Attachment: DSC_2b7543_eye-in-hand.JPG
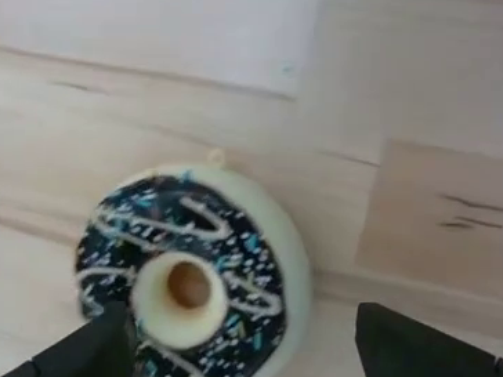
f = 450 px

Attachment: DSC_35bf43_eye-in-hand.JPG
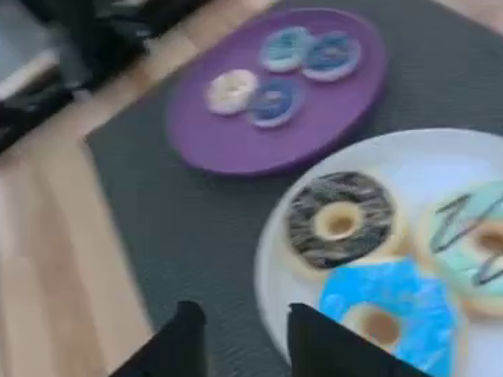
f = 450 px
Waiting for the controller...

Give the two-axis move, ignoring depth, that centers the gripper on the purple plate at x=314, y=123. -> 82 millimeters to the right, 18 millimeters up
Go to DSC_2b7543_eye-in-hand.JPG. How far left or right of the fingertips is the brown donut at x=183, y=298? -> 18 millimeters to the left
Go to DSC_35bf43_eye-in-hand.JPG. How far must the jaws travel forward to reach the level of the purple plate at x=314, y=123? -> 292 millimeters
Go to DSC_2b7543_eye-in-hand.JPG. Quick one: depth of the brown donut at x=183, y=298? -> 151 millimeters
